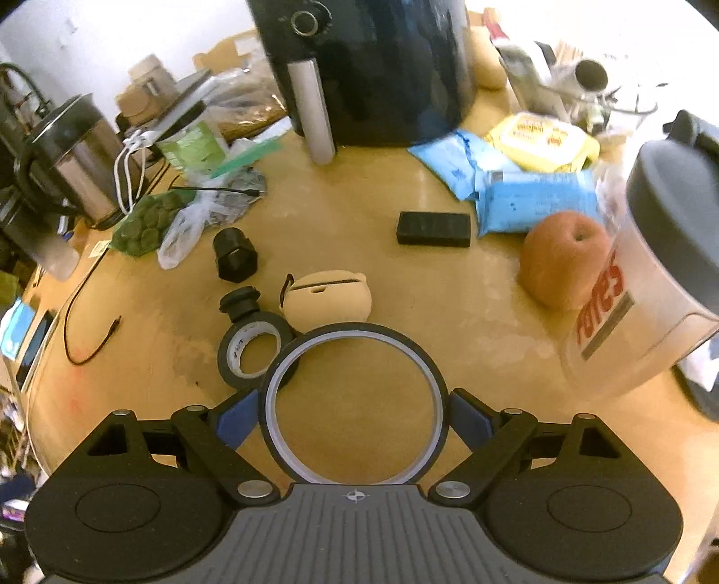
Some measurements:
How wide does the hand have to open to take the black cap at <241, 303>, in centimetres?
2.5 centimetres
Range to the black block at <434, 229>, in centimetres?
29.5 centimetres
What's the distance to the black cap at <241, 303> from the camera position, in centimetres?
28.6 centimetres
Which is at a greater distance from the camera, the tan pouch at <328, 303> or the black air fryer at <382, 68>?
The black air fryer
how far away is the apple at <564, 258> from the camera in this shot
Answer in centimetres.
20.2 centimetres
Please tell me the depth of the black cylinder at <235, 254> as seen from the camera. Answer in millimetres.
310 millimetres
